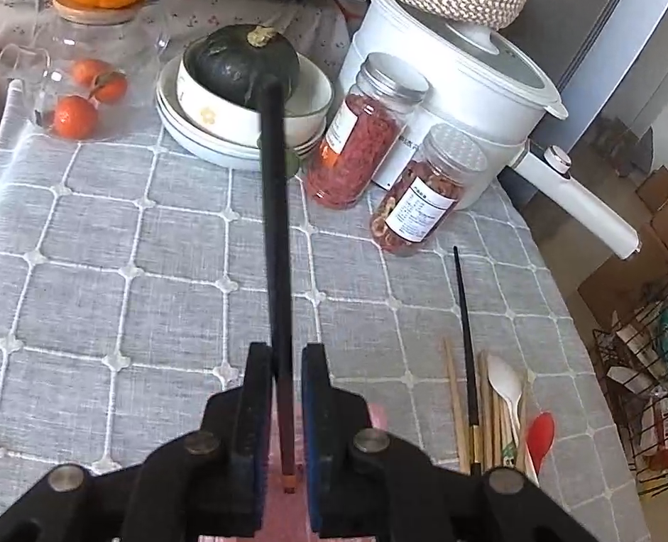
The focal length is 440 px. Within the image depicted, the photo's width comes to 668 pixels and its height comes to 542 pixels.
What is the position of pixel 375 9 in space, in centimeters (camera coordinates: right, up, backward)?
(4.6, 25.1, -36.7)

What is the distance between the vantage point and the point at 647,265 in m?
0.924

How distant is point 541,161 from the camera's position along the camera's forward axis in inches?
17.49

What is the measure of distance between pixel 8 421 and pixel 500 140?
0.460 m

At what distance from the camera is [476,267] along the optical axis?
1.484 ft

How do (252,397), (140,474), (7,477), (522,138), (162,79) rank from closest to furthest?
(140,474)
(252,397)
(7,477)
(162,79)
(522,138)

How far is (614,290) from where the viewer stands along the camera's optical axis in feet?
3.343

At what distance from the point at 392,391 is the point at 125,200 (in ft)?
0.850

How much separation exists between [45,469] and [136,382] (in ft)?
0.270

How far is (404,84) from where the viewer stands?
320 millimetres

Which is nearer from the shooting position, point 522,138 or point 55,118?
point 55,118

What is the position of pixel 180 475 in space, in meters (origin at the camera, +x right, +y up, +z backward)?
(-0.025, -0.035, -0.064)

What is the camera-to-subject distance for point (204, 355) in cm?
27.7

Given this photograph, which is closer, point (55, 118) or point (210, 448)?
point (210, 448)

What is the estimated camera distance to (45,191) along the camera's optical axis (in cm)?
29.0

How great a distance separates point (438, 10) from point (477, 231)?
0.253m

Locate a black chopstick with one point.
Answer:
[274, 228]

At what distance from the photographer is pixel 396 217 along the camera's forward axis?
1.270 feet
